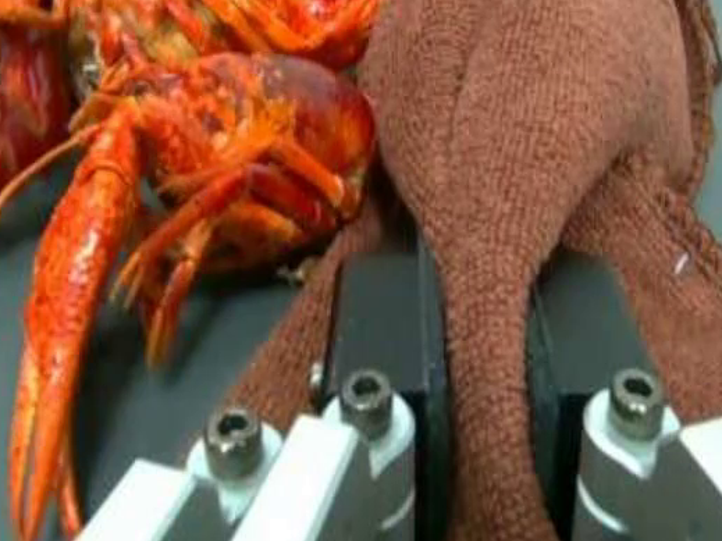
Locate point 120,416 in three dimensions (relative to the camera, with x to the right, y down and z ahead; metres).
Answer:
(-0.045, 0.020, 0.132)

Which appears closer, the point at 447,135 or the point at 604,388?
the point at 604,388

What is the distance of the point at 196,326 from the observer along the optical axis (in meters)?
0.145

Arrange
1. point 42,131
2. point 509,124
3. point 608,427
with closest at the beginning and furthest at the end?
point 608,427 < point 509,124 < point 42,131

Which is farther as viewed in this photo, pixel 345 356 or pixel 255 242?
pixel 255 242

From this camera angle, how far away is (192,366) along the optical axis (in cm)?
13.9

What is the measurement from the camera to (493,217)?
0.109 metres

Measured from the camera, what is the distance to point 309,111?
143 mm

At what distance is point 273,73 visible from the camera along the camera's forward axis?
145mm

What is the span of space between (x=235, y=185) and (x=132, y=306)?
0.030 metres

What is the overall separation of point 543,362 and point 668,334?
0.206 ft

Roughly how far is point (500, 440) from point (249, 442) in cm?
3.4

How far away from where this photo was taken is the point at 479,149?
11.5 centimetres

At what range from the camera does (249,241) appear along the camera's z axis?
14.3cm

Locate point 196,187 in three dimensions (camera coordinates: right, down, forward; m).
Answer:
(-0.032, -0.013, 0.137)

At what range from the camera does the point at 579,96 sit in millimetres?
119

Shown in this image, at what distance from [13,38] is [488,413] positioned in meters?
0.128

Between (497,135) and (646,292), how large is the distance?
0.053 metres

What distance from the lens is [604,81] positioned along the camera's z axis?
0.122 metres

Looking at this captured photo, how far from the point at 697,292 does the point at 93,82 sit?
0.142 m

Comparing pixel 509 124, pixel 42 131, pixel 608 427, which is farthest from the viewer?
pixel 42 131

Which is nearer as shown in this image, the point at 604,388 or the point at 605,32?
the point at 604,388

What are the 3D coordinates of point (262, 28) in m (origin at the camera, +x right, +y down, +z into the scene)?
(-0.023, -0.043, 0.161)
